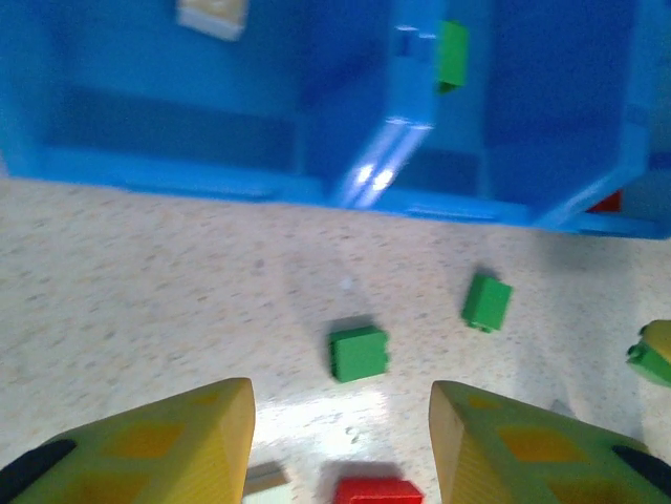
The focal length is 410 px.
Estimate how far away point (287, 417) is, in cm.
27.9
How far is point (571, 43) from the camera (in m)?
0.262
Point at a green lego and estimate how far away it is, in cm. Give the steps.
Location: (488, 299)
Endpoints: (478, 327), (495, 280)
Span in the image = √((495 − 478)² + (327 − 280)²) = 50 px
True span ≈ 4.0 cm
Distance = focal length × true span ÷ span in the image = 410 × 4.0 ÷ 50 = 32.8 cm
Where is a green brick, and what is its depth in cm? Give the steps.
Location: (453, 49)
Endpoints: (453, 22), (453, 89)
Span in the image = 89 − 22 = 67 px
True span ≈ 4.2 cm
Distance = focal length × true span ÷ span in the image = 410 × 4.2 ÷ 67 = 25.7 cm
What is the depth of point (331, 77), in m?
0.230
